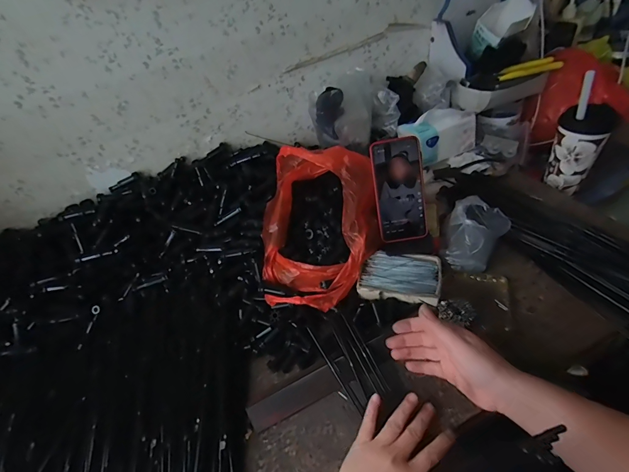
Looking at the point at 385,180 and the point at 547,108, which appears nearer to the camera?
the point at 385,180

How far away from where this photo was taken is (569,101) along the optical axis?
2.376 feet

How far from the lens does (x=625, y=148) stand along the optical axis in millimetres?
800

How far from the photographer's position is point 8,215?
67.4 centimetres

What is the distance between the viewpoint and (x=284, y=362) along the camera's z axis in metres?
0.49

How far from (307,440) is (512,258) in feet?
1.41

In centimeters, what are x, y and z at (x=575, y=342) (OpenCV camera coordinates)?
(35.7, 14.6, 45.2)

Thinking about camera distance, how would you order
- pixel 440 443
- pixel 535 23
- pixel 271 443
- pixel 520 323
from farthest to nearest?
pixel 535 23 > pixel 520 323 > pixel 271 443 > pixel 440 443

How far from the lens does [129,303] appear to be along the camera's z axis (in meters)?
0.58

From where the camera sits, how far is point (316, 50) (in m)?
0.72

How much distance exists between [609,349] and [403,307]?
0.27 m

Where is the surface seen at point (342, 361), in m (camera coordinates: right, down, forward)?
(0.038, 0.173, 0.455)

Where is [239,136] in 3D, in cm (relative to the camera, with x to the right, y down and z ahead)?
(-17.4, -23.0, 76.5)

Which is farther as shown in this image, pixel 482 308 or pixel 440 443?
pixel 482 308

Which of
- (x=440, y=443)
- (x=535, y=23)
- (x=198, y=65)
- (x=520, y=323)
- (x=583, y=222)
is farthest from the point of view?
(x=535, y=23)

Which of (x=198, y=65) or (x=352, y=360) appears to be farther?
(x=198, y=65)

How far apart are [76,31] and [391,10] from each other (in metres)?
0.61

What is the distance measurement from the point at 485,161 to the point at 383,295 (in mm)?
434

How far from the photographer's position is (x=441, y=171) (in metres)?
0.73

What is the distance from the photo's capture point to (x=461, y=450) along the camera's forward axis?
1.810ft

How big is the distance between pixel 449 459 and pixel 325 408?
27.7 centimetres

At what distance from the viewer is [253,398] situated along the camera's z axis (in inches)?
18.22

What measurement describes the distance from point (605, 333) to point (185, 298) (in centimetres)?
62.1
